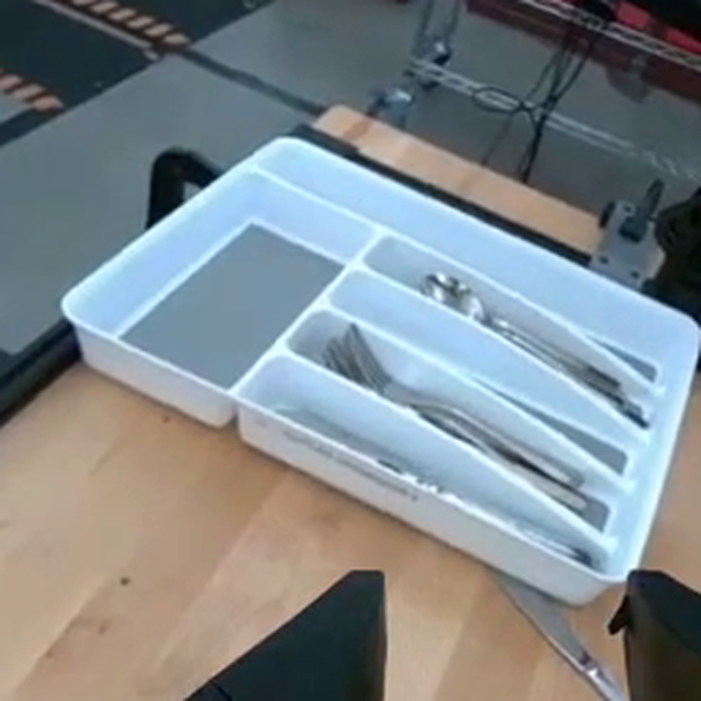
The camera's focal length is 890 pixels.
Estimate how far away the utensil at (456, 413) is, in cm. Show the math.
True size ≈ 19.4 cm
Endpoints: (333, 341), (580, 486)
Size in the image = sqrt((580 - 333)^2 + (486 - 341)^2) = 286 px
Distance from the camera = focal length * true size / size in the image = 890 * 19.4 / 286 = 60.4 cm
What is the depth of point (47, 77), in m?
2.48
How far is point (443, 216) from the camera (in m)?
0.73
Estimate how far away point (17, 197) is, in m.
2.07
